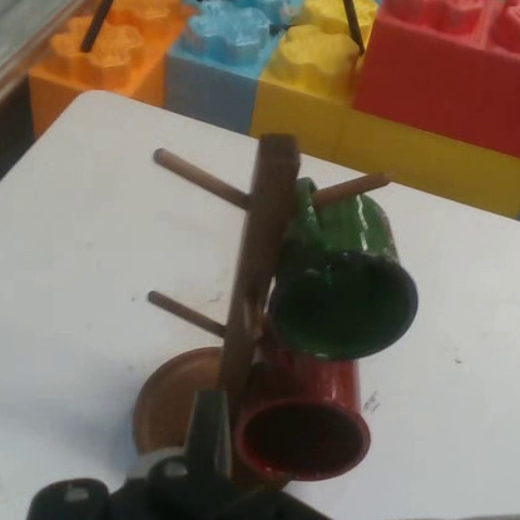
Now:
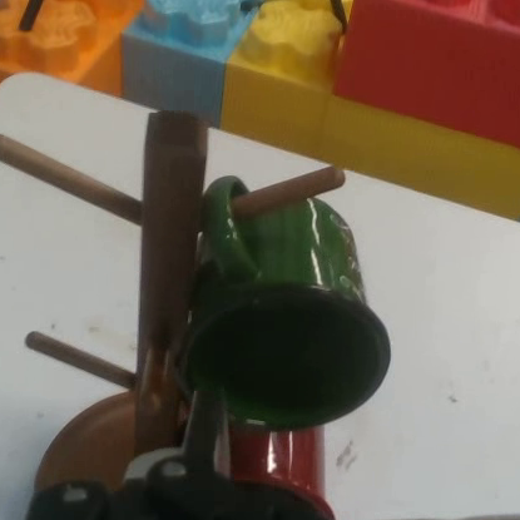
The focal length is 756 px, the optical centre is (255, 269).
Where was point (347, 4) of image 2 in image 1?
[364, 29]
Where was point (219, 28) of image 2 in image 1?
[251, 49]
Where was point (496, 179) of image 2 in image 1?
[495, 184]
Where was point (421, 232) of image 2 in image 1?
[431, 227]
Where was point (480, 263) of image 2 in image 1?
[480, 253]
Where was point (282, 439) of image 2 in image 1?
[332, 374]
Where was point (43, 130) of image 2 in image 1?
[113, 140]
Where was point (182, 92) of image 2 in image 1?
[217, 105]
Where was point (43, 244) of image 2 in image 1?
[121, 234]
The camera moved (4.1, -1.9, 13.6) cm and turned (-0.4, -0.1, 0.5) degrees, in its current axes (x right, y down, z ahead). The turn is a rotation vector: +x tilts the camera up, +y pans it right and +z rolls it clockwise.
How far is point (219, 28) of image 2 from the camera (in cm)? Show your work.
Match in image 1: (251, 49)
Lens distortion: small
With the camera's turn undone = (251, 49) rotated by (0.4, 0.1, -0.5) degrees = (250, 43)
Disparity in x = 250 − 219 = 31 px
Pixels from centre = 250 − 255 = -5 px
Depth = (focal length × move right − pixels from centre × move ahead) / disparity = (756 × 4.1 − (-5) × 13.6) / 31 = (3099.6 − (-68)) / 31 = 3167.6 / 31 = 102.2 cm
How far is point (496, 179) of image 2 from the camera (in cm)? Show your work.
Match in image 1: (495, 184)
Lens distortion: small
With the camera's turn undone = (495, 184) rotated by (0.4, 0.1, -0.5) degrees = (496, 177)
Disparity in y = 177 − 179 = -2 px, too small to triangulate
Estimated depth ≈ 102.5 cm
